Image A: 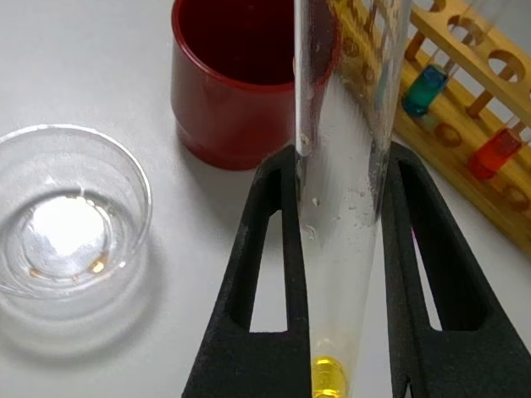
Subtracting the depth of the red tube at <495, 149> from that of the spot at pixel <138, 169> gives -4.8 cm.
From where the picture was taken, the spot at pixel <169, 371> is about 27.5 cm away.
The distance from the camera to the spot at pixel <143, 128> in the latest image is 33.5 cm.
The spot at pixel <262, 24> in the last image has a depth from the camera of 31.1 cm.
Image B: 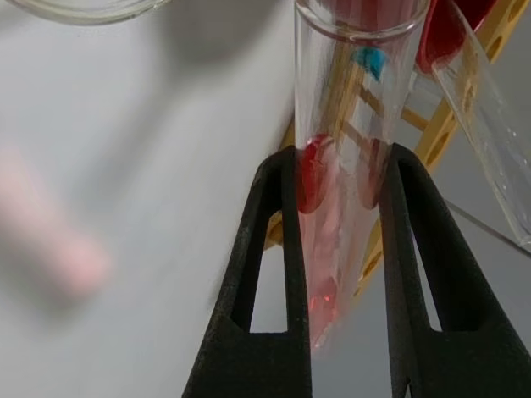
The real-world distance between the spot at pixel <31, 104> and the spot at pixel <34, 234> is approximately 5.9 cm.
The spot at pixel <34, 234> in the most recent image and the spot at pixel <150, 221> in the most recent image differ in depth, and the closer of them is the spot at pixel <34, 234> in the most recent image.
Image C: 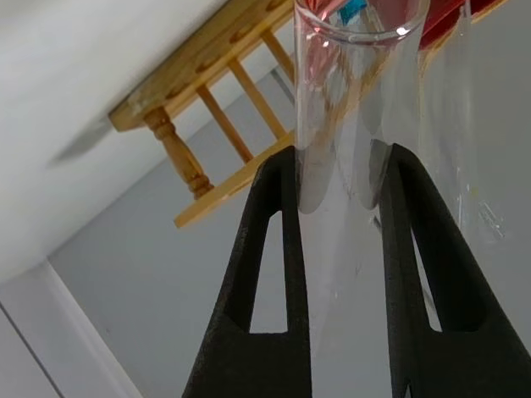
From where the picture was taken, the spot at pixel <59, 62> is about 24.8 cm away.
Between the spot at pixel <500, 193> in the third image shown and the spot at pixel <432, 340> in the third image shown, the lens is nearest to the spot at pixel <432, 340> in the third image shown.
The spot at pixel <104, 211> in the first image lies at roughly 30.6 cm from the camera.
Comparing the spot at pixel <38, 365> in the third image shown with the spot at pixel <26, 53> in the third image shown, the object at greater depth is the spot at pixel <38, 365> in the third image shown.
